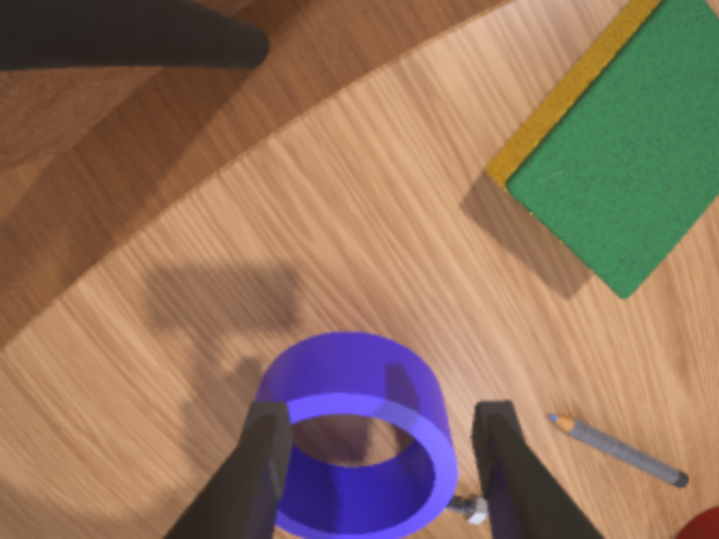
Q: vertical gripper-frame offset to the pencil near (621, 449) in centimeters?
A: down by 10.7
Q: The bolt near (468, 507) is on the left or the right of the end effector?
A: right
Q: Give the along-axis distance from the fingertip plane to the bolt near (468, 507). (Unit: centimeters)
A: 7.9
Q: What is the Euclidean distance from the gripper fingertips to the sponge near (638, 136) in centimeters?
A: 13.0
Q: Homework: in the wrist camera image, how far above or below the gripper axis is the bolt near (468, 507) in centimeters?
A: down by 14.1
